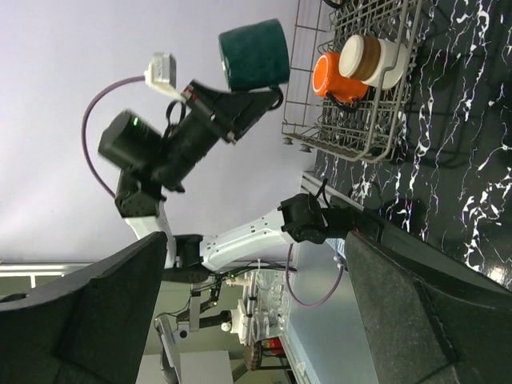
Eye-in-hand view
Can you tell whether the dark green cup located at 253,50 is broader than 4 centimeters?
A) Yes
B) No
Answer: A) Yes
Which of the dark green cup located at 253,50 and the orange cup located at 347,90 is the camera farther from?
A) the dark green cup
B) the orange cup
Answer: B) the orange cup
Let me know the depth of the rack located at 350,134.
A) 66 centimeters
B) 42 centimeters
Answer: A) 66 centimeters
